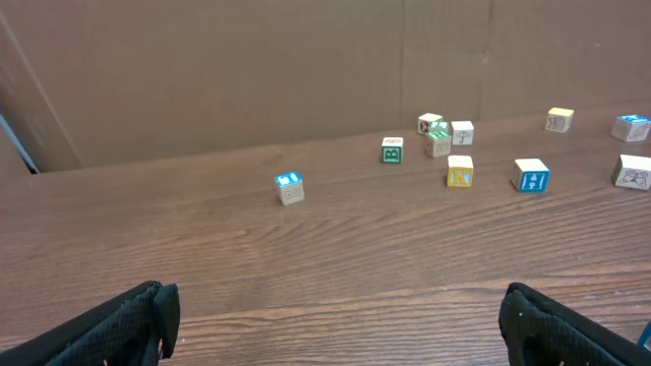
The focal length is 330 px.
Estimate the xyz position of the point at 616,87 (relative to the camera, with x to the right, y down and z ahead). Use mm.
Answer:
(537, -179, 606)

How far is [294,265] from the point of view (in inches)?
13.46

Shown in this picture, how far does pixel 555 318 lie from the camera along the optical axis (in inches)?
2.81

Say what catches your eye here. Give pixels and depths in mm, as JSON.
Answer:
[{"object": "brown cardboard wall", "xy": [304, 61], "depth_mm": 570}]

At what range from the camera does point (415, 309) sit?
28.2 cm

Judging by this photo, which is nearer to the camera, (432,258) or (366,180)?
(432,258)

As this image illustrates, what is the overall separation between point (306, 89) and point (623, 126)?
19.69 inches

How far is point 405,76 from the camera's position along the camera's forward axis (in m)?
0.58

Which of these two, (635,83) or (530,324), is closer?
(530,324)

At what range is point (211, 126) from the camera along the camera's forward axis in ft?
2.07

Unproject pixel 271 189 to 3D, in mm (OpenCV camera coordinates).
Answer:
(-81, 8, 483)

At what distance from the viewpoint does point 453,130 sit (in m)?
0.53

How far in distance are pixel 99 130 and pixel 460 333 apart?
0.71 m

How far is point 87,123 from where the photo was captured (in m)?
0.64

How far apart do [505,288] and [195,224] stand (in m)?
0.36

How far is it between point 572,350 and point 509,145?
1.711 ft

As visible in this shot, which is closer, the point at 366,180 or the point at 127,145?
the point at 366,180

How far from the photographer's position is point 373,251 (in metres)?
0.35
